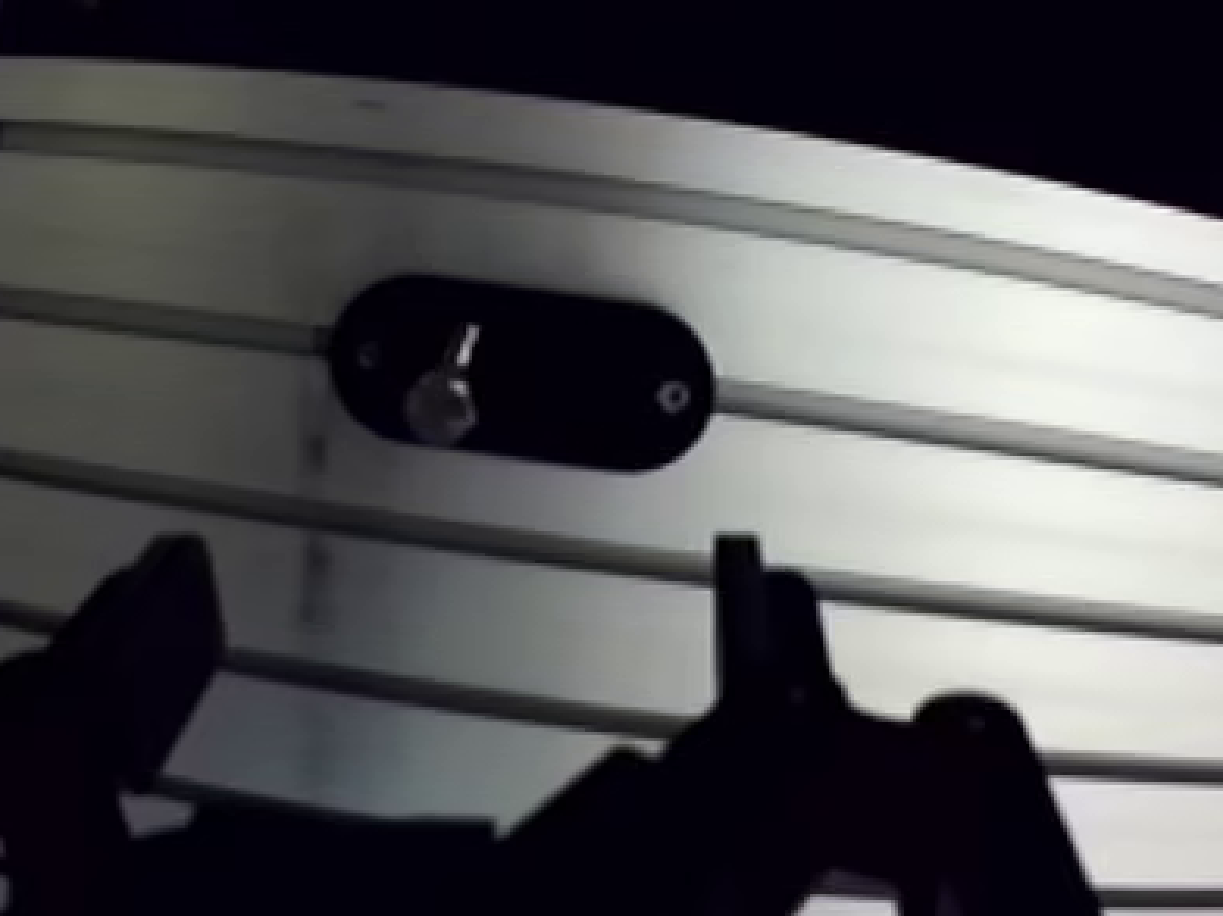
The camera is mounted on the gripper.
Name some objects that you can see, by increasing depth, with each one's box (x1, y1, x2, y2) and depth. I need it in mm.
- metal bolt: [403, 325, 482, 447]; 276 mm
- black oval plate: [325, 275, 713, 472]; 317 mm

